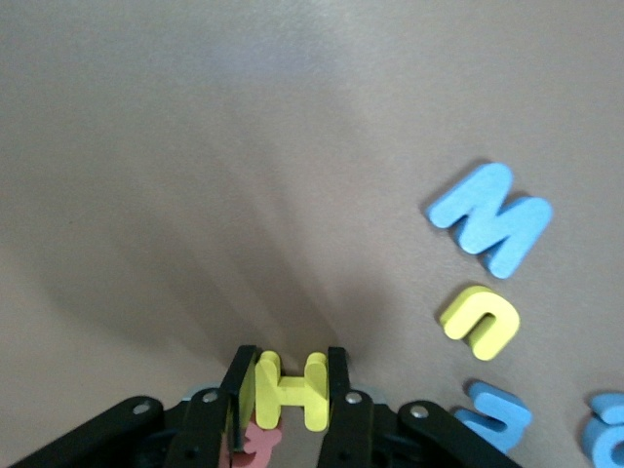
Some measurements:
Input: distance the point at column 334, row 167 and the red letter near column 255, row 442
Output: Roughly 4.7 in.
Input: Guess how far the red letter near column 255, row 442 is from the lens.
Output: Roughly 6.3 in.
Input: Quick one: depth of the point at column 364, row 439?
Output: Roughly 3.6 in.
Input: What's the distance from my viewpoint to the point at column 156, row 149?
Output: Roughly 5.8 in.
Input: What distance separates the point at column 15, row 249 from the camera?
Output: Roughly 6.2 in.
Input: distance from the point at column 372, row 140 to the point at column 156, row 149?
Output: Roughly 3.3 in.
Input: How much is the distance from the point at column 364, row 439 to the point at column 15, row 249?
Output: Roughly 6.3 in.
